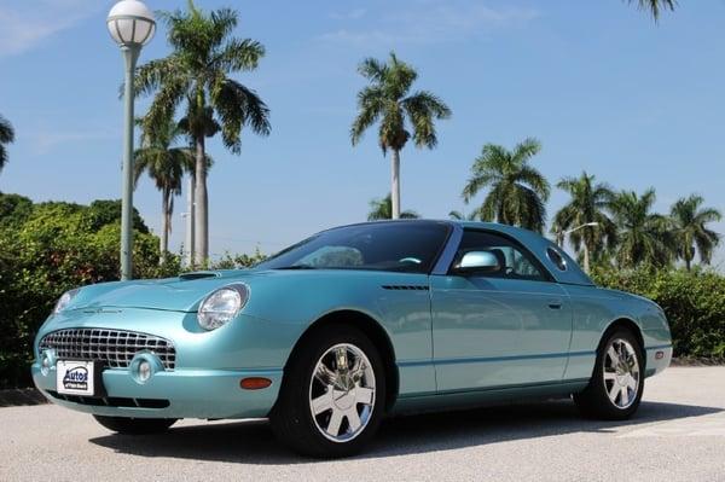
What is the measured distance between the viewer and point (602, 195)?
78.9 meters

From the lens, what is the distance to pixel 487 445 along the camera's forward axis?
225 inches

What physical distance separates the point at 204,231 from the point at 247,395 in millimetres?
38645

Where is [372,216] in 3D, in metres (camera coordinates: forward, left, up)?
(77.50, -0.86, 2.03)

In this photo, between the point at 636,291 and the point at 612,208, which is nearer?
the point at 636,291

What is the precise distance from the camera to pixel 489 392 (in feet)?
19.7

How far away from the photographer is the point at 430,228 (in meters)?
6.30

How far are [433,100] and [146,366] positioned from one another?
43211 millimetres

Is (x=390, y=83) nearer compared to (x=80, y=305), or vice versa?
(x=80, y=305)

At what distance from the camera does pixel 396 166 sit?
48531mm

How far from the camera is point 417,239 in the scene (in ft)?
20.2

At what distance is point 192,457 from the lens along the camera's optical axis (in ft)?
16.9

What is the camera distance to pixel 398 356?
5.38 metres

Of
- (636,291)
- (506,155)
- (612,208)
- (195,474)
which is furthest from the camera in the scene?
(612,208)

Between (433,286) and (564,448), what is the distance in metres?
1.26

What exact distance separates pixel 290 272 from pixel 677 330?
38.6 feet

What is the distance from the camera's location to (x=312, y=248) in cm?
641

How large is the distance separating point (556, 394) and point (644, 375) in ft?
4.07

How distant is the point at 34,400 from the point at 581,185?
72.6 m

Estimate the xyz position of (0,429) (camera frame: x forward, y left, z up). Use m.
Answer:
(6.62, 2.59, -1.35)

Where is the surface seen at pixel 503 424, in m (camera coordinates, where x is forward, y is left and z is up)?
(6.77, -1.03, -1.35)

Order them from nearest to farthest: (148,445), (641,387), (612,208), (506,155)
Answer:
(148,445) → (641,387) → (506,155) → (612,208)

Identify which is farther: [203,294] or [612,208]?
[612,208]
